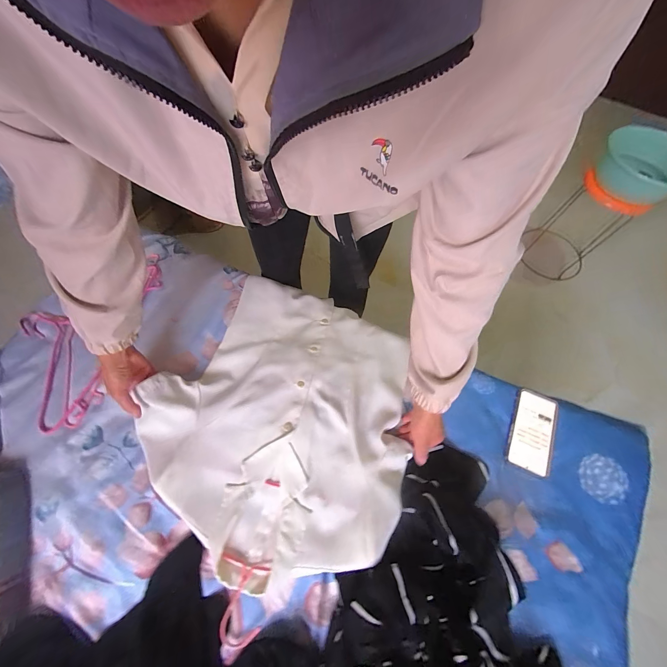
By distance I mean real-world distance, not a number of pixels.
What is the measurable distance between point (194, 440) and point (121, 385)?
163 mm

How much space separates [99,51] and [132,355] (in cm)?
48.1

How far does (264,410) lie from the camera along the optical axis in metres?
0.55

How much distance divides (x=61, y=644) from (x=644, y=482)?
1.03 metres

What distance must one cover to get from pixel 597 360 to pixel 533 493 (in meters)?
1.12

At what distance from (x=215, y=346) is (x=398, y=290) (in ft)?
2.50

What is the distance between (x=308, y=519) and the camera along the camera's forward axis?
0.49 m

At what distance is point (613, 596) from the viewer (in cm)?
47.6

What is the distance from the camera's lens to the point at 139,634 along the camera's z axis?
423 millimetres

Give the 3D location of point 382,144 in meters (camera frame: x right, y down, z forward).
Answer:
(0.038, -0.145, 0.218)

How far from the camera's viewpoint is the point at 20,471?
1.722ft

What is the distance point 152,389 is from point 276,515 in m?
0.33

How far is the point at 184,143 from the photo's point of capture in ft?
0.77

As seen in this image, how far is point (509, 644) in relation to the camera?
1.455 feet

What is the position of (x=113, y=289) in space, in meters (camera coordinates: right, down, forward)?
(-0.311, -0.061, 0.400)

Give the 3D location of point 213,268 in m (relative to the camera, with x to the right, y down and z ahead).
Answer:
(-0.318, -0.173, 0.752)

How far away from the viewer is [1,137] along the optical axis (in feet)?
0.73

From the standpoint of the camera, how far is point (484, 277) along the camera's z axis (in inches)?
12.80

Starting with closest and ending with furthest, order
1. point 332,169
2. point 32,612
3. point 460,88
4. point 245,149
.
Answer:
point 460,88 → point 245,149 → point 332,169 → point 32,612

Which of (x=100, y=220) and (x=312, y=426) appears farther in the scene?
(x=312, y=426)

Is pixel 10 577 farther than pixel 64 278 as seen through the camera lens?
Yes

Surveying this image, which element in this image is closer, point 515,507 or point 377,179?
point 377,179

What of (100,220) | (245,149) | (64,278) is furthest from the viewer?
(64,278)
